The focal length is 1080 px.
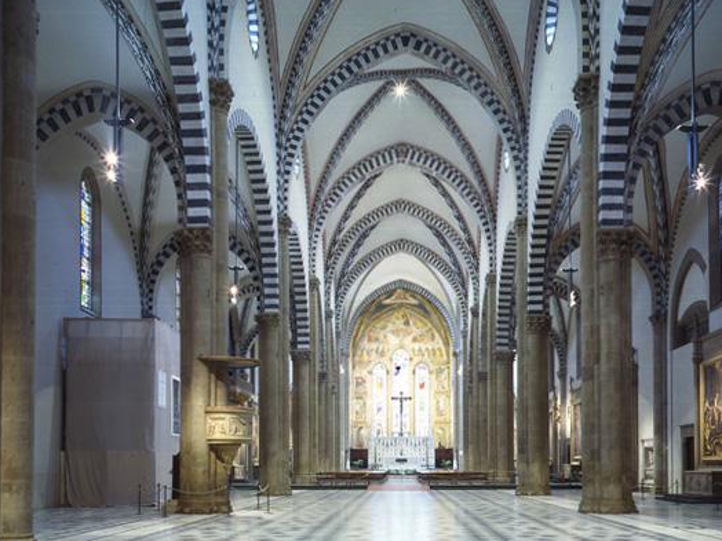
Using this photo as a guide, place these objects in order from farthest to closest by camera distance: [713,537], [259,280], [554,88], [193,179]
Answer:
[259,280], [554,88], [193,179], [713,537]

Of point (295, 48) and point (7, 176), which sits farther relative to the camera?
point (295, 48)

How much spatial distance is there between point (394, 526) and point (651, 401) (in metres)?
19.4

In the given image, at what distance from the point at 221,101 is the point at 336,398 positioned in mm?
36792

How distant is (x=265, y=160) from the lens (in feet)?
89.9

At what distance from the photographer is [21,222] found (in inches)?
433

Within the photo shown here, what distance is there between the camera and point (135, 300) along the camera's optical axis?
103ft

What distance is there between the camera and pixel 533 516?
1936 centimetres

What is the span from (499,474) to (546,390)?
9271 mm

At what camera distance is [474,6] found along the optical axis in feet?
89.7

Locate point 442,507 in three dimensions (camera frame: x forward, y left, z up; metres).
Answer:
(23.30, -1.76, -5.06)

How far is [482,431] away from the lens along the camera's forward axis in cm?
4704

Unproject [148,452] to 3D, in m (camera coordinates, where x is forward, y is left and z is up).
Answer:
(25.39, 4.92, -4.20)

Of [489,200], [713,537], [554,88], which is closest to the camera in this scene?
[713,537]

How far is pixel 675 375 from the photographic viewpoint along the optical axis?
101 ft

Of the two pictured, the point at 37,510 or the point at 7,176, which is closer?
the point at 7,176

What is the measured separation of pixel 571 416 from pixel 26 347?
36.7 meters

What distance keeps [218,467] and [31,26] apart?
412 inches

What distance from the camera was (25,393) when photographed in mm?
10857

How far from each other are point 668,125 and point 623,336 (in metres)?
4.38

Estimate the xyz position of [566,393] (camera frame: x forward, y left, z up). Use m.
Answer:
(47.04, -8.95, -5.32)

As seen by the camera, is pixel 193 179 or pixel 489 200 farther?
pixel 489 200

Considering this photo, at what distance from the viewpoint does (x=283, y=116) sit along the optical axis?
2862 cm
